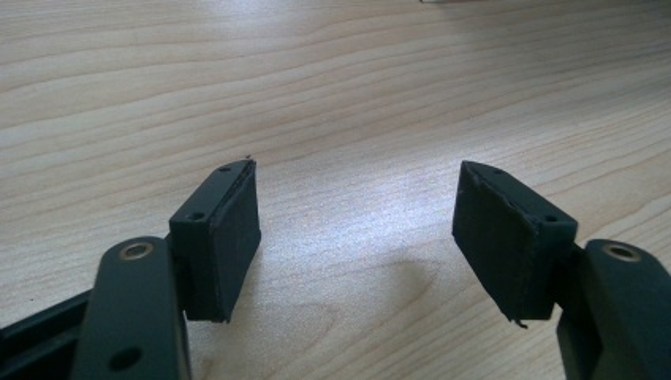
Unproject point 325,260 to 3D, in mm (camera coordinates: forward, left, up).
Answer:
(112, 3, -23)

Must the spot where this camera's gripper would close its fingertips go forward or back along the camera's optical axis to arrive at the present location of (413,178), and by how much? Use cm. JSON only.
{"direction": "forward", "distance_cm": 2.6}

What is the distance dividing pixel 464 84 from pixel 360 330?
0.413ft

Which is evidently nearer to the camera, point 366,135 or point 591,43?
point 366,135

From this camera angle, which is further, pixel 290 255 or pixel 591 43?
pixel 591 43

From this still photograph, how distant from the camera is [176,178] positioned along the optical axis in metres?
0.118

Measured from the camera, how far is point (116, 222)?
107 millimetres

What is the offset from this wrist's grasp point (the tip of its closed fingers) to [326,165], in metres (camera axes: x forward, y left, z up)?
(0.023, 0.008, 0.005)

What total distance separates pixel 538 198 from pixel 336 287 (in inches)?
2.44

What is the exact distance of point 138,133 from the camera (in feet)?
0.408

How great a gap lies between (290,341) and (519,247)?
66 millimetres

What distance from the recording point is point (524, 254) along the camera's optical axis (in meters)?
0.073

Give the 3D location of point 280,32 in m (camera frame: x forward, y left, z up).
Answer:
(0.163, 0.026, 0.075)

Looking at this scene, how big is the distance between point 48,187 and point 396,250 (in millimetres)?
115

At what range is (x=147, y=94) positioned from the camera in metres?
0.133

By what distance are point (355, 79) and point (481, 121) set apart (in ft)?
0.199

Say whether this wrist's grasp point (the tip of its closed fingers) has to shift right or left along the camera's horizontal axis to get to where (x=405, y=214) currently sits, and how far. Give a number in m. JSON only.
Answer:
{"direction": "right", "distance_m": 0.021}

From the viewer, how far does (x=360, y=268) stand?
0.112 metres

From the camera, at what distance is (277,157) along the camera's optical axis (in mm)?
129

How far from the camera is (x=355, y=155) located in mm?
135

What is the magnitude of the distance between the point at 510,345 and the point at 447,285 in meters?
0.026

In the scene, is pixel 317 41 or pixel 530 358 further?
pixel 317 41

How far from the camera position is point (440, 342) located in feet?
0.342

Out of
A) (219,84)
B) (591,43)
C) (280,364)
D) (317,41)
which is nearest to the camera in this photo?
(280,364)

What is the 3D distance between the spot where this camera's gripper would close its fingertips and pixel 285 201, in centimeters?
2.7

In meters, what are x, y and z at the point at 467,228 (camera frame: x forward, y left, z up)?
(0.098, -0.038, -0.011)

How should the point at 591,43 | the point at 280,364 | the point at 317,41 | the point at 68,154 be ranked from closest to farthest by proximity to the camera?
1. the point at 280,364
2. the point at 68,154
3. the point at 317,41
4. the point at 591,43
